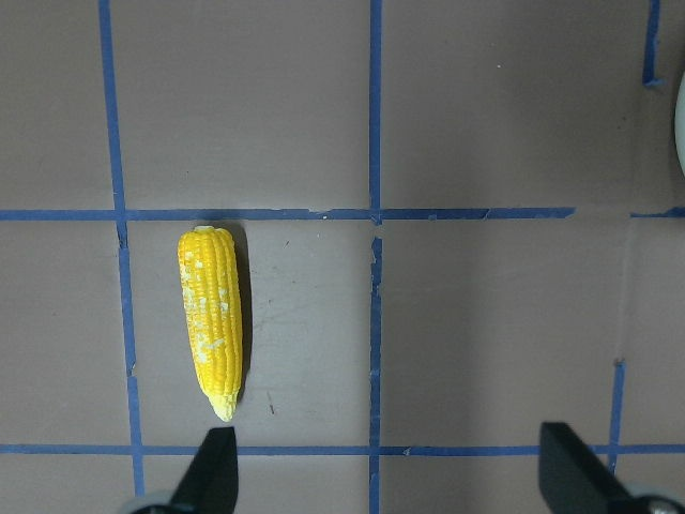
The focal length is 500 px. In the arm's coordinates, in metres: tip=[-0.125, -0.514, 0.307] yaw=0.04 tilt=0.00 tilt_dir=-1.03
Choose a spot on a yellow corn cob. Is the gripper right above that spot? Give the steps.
Yellow corn cob: pixel (206, 248)
Going straight down, the gripper lands at: (360, 280)
Offset right in the image: about -0.138 m
Offset up in the image: about 0.037 m
Image right, in the arm's axes = (cos(yaw), sin(yaw)) = (cos(0.04), sin(0.04)) = (0.999, 0.040)
Image up, in the arm's axes = (-sin(yaw), cos(yaw)) = (-0.040, 0.999)
Move = offset right * image right + offset up * image up = -0.138 * (0.999, 0.040) + 0.037 * (-0.040, 0.999) = (-0.139, 0.031) m
New position = tip + move = (-0.125, -0.514) + (-0.139, 0.031) = (-0.264, -0.483) m
Distance to move = sqrt((-0.139)^2 + 0.031^2) = 0.142 m
Lined up (within 0.02 m)? 0.142 >= 0.02, so no
